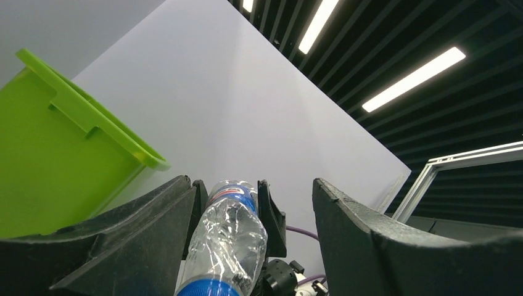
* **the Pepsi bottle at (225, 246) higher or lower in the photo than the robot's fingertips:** Lower
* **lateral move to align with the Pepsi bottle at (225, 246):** Left: 1.4 cm
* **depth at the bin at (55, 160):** 43.3 cm
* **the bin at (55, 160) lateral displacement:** Left: 33.3 cm
